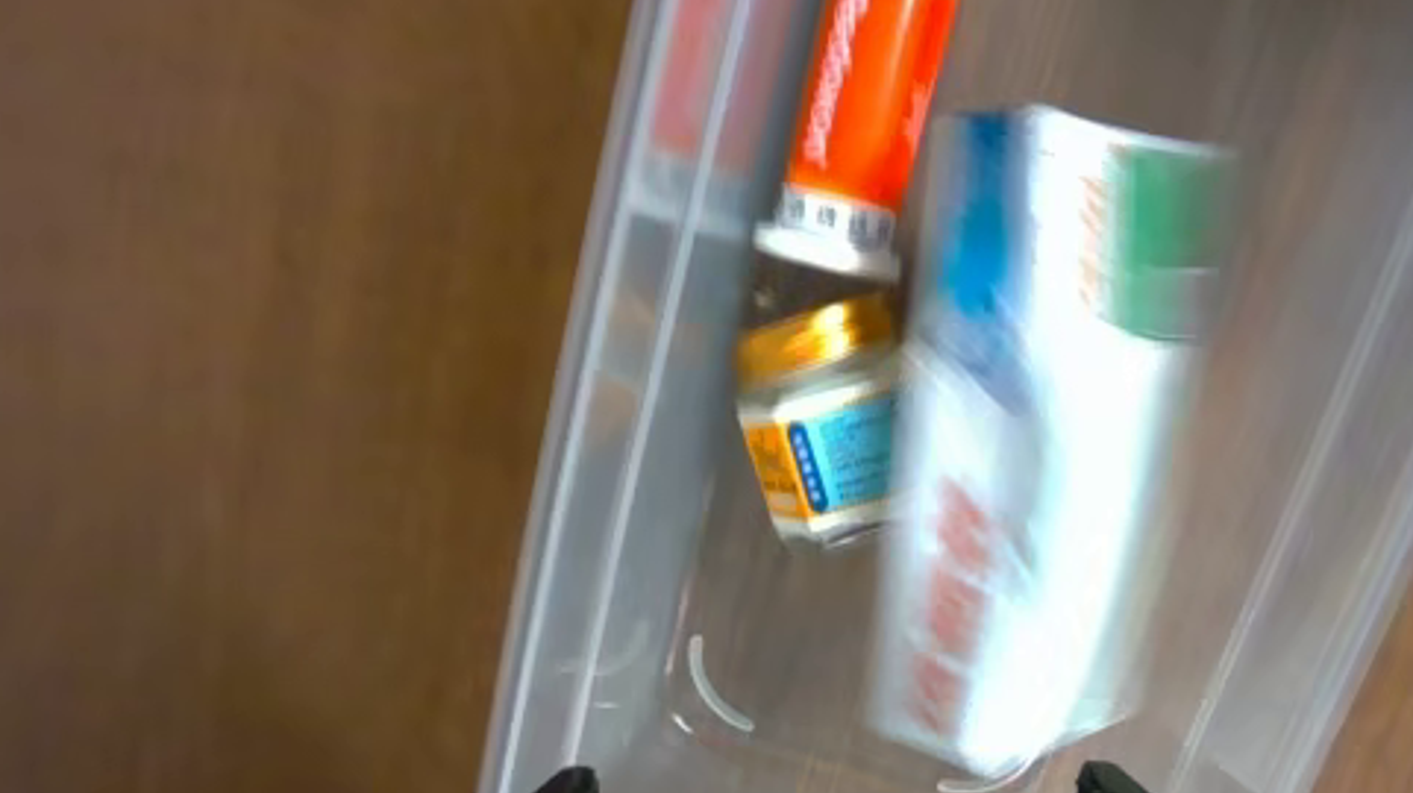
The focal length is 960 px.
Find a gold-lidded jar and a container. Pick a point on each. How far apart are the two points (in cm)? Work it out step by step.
Gold-lidded jar: at (821, 362), depth ≈ 20.4 cm
Container: at (1408, 77), depth ≈ 21.9 cm
Offset in the image plane ≈ 15.2 cm
Depth offset = 21.9 - 20.4 = 1.5 cm
Total distance = √(offset in the image plane² + depth offset²) = √(15.2² + 1.5²) = 15.3 cm
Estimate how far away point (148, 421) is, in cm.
27.3
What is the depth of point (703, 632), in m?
0.269
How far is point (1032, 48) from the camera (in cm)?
22.6
